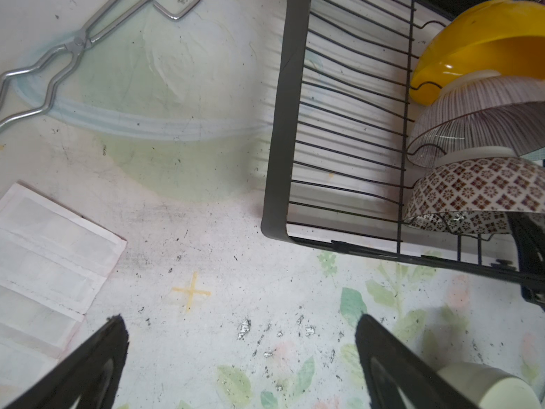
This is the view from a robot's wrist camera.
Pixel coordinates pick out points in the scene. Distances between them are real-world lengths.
point (163, 329) distance from point (159, 303) = 0.021 m.
line length point (236, 360) to point (439, 331) = 0.255 m.
point (236, 360)/point (439, 331) closer to camera = Point (236, 360).
point (163, 329) camera range = 0.189 m.
point (466, 159) camera range = 0.229 m.
point (159, 303) camera distance = 0.188 m.
point (240, 347) distance from point (466, 159) = 0.255 m.
